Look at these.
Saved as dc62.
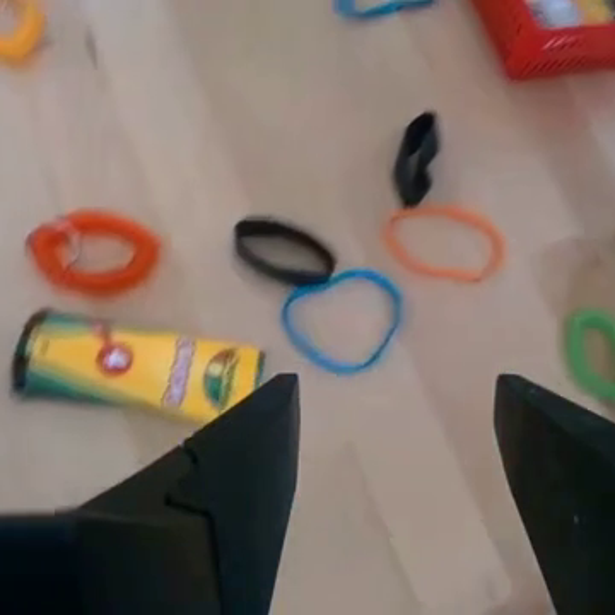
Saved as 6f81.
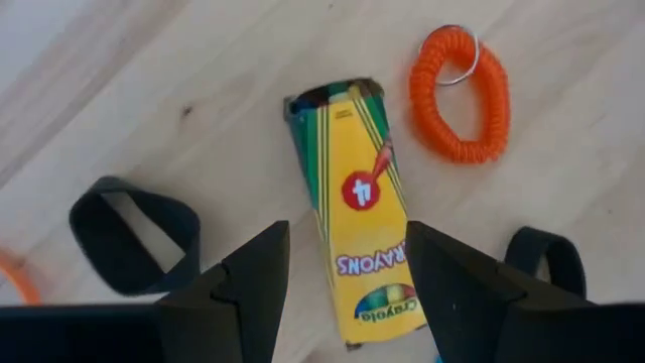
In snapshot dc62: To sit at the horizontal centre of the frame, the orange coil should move right.
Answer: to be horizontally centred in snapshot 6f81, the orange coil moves left.
